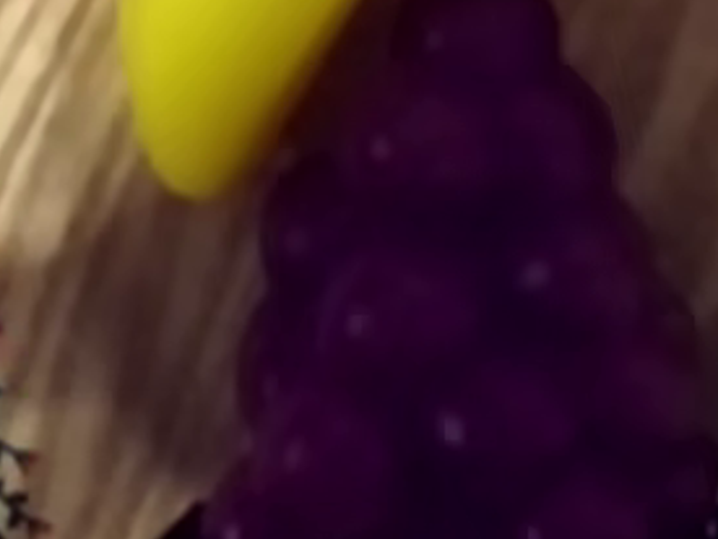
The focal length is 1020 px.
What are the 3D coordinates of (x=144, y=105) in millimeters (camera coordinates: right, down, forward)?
(-25, -19, 114)

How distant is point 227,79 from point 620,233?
46mm

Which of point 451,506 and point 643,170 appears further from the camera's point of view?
point 643,170

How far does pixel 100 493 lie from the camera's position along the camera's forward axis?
0.155m

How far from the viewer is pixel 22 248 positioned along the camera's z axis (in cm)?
13.9

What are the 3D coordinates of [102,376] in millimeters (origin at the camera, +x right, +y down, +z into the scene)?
(-38, 16, 147)

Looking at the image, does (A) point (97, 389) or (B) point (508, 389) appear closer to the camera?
(B) point (508, 389)

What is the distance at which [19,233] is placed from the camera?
13.8 centimetres

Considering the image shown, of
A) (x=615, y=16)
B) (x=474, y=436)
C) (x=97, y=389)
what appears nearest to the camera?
(x=474, y=436)

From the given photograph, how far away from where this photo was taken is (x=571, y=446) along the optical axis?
10.2cm

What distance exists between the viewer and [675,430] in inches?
4.18

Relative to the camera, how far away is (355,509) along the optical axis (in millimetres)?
102

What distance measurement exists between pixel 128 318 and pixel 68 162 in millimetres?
24

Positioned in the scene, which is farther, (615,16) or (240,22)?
(615,16)

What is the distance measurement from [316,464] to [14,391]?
6.7cm

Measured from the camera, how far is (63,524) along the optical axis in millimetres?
158

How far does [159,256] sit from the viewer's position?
140 mm

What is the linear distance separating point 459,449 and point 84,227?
0.215 ft

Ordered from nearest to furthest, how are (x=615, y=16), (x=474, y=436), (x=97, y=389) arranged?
1. (x=474, y=436)
2. (x=615, y=16)
3. (x=97, y=389)

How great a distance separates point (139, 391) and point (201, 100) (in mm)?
56

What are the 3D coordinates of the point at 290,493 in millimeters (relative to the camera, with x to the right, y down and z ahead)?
(-7, 23, 104)

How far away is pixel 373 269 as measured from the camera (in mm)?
104
